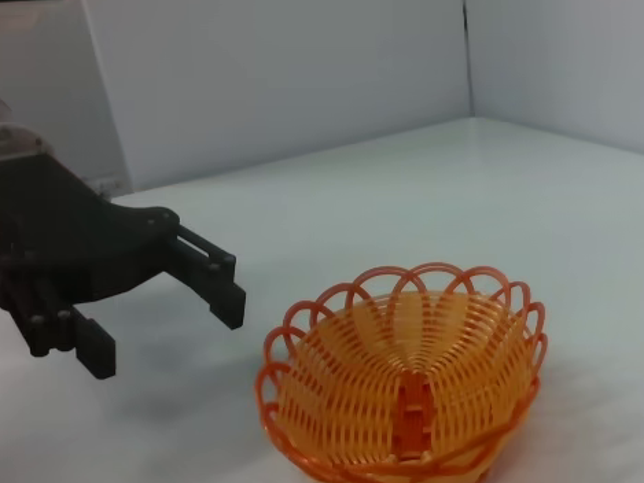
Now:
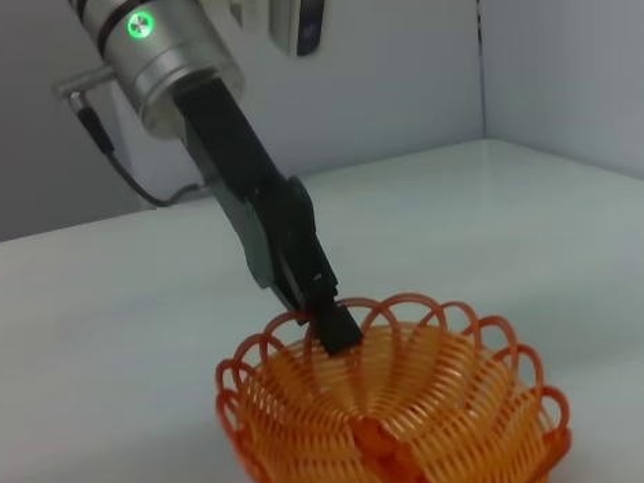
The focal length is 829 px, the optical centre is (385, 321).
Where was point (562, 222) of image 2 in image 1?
[553, 192]
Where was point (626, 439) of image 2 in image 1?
[627, 385]
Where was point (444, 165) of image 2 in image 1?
[433, 143]
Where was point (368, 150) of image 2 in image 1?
[358, 130]
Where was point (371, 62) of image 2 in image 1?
[359, 42]
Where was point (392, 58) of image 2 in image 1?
[379, 38]
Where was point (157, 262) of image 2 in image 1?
hidden
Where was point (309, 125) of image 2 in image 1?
[299, 106]
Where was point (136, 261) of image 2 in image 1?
hidden
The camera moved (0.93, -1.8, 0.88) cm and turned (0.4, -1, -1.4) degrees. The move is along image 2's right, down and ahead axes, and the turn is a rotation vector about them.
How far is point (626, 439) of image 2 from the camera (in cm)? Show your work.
In image 1: (627, 385)
Lens distortion: small
Without the rotation = (627, 385) rotated by (-0.4, 1, 1.4) degrees = (641, 397)
Disparity in y = 397 - 439 = -42 px
Pixels from centre = 397 - 321 = 76 px
Depth = (focal length * move down - pixels from centre * move ahead) / disparity = (829 * (-1.8) - 76 * 0.88) / (-42) = (-1492.2 - 66.88) / (-42) = -1559.08 / (-42) = 37.1 cm
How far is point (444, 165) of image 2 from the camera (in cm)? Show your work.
In image 1: (433, 143)
Lens distortion: small
Without the rotation = (433, 143) rotated by (-0.4, 1, 1.4) degrees = (452, 150)
Disparity in y = 150 - 165 = -15 px
Pixels from centre = 150 - 321 = -171 px
Depth = (focal length * move down - pixels from centre * move ahead) / disparity = (829 * (-1.8) - (-171) * 0.88) / (-15) = (-1492.2 - (-150.48)) / (-15) = -1341.72 / (-15) = 89.4 cm
